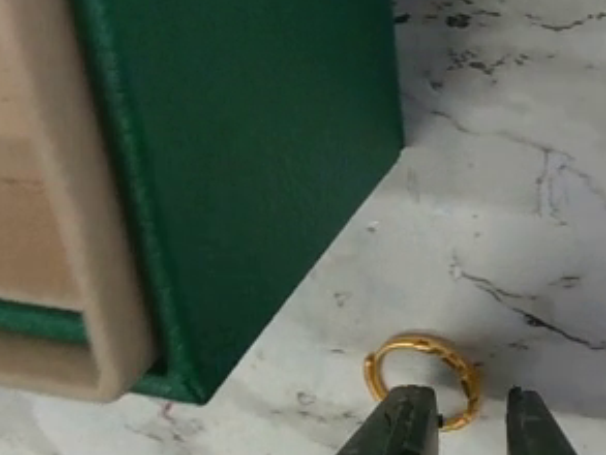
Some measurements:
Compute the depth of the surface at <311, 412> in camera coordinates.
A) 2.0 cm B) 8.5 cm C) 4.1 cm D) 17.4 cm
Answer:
D) 17.4 cm
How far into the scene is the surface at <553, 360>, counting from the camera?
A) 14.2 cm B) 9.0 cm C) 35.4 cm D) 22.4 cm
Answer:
A) 14.2 cm
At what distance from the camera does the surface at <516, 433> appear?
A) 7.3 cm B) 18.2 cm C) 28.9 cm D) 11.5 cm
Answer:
D) 11.5 cm
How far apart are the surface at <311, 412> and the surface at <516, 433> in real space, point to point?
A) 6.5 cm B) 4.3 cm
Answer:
A) 6.5 cm
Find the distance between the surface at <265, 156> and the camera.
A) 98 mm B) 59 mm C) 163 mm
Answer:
A) 98 mm
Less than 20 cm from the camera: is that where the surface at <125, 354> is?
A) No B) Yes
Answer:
B) Yes
